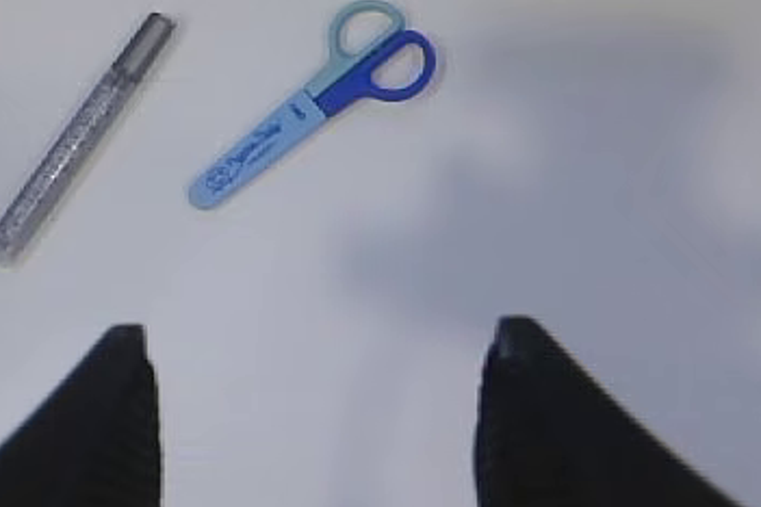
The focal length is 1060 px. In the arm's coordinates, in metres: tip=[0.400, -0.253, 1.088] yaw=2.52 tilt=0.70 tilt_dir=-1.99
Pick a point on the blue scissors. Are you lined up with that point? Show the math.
Blue scissors: pixel (315, 102)
Going straight down, the gripper lands at: (432, 386)
Offset right in the image ≈ -0.046 m
Offset up in the image ≈ 0.119 m
Image right, in the arm's axes = (cos(yaw), sin(yaw)) = (cos(2.52), sin(2.52)) = (-0.813, 0.582)
Image up, in the arm's axes = (-sin(yaw), cos(yaw)) = (-0.582, -0.813)
Move = offset right × image right + offset up × image up = -0.046 × (-0.813, 0.582) + 0.119 × (-0.582, -0.813) = (-0.032, -0.124) m
New position = tip + move = (0.400, -0.253) + (-0.032, -0.124) = (0.368, -0.377) m
Distance to move = √((-0.032)² + (-0.124)²) = 0.128 m
Lined up (within 0.02 m)? 0.128 ≥ 0.02, so no
